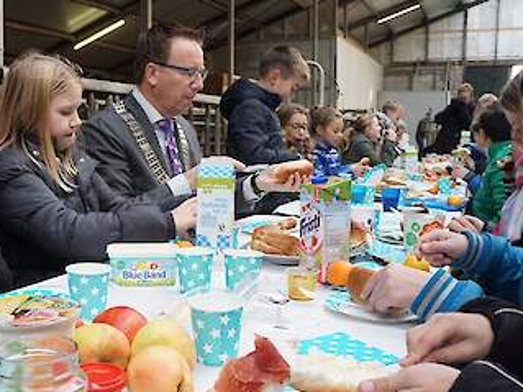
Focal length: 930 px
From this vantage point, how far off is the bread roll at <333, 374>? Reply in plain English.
The bread roll at <333, 374> sits 1.20 m from the camera.
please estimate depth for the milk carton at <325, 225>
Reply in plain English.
Along the camera's viewing axis, the milk carton at <325, 225> is 1.77 m out.
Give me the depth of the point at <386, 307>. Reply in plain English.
In camera coordinates, the point at <386, 307> has a depth of 1.55 m.
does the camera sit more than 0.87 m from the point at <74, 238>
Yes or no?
yes
